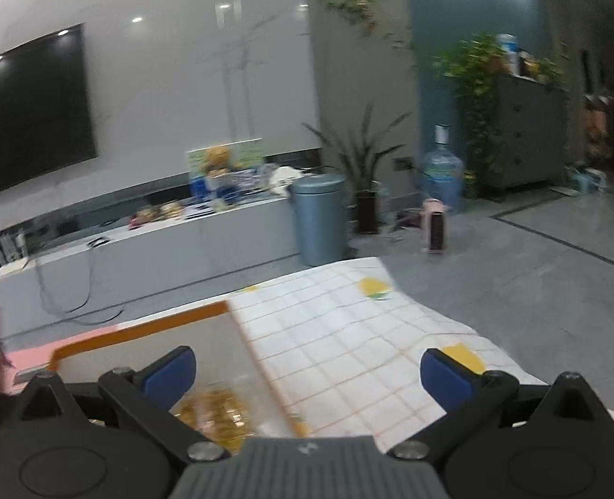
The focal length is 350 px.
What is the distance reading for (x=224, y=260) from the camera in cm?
155.8

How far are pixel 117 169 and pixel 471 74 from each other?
7.151 ft

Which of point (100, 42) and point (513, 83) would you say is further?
point (513, 83)

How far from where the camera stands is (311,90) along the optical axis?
1737 millimetres

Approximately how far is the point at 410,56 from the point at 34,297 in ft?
7.991

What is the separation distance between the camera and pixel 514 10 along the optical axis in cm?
210.1

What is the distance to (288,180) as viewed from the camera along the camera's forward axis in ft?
5.271

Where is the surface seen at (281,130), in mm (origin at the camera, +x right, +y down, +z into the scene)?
(-133, -620, 1746)

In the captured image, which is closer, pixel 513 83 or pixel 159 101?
pixel 159 101

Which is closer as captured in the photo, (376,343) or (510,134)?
(376,343)

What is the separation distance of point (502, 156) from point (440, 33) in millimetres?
948

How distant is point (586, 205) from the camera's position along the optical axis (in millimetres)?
2036

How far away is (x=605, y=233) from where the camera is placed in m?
1.557

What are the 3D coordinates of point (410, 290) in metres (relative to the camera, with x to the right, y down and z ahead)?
(0.393, 0.153, 1.291)

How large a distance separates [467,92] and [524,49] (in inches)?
43.49

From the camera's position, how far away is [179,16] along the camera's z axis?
1.330 m

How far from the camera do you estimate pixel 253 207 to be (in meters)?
1.537
